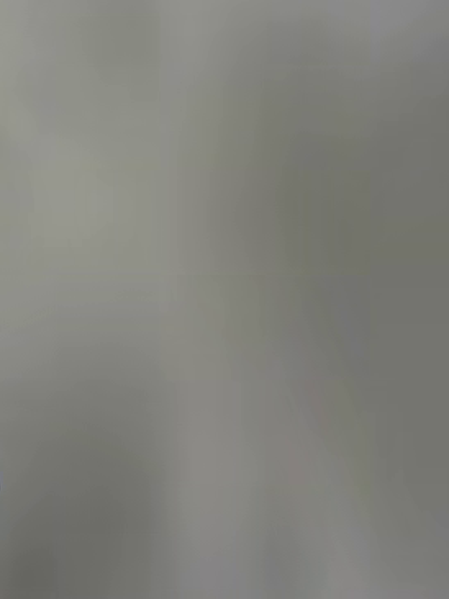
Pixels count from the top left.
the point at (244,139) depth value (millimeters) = 434
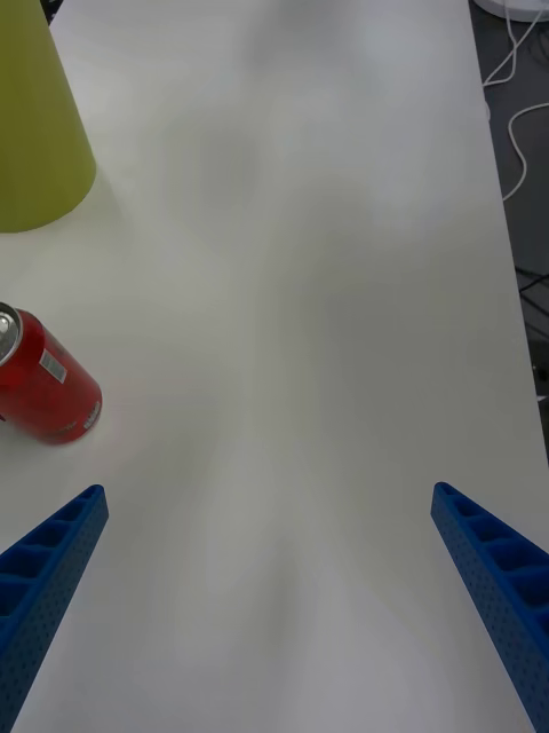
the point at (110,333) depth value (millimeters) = 409
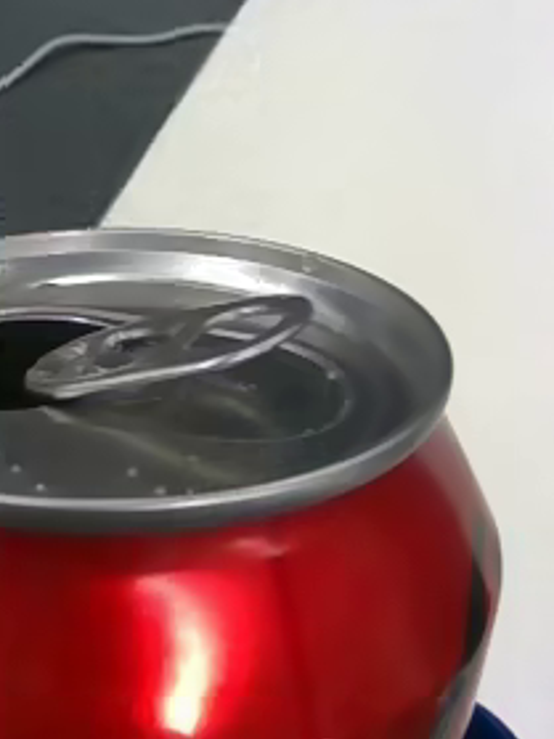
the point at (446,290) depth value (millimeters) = 504
